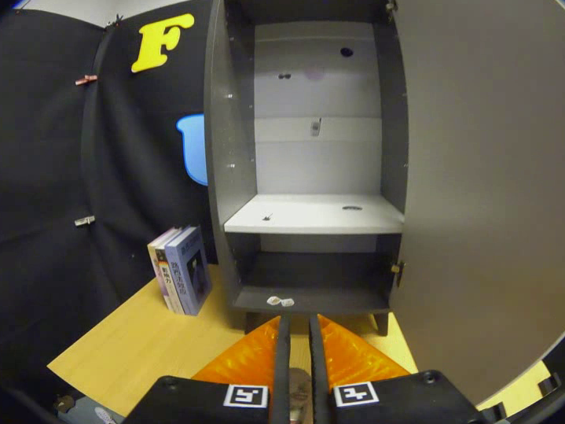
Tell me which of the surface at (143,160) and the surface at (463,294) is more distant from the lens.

the surface at (143,160)

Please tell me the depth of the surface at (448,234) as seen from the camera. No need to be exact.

25 cm

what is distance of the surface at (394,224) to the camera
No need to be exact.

43 cm

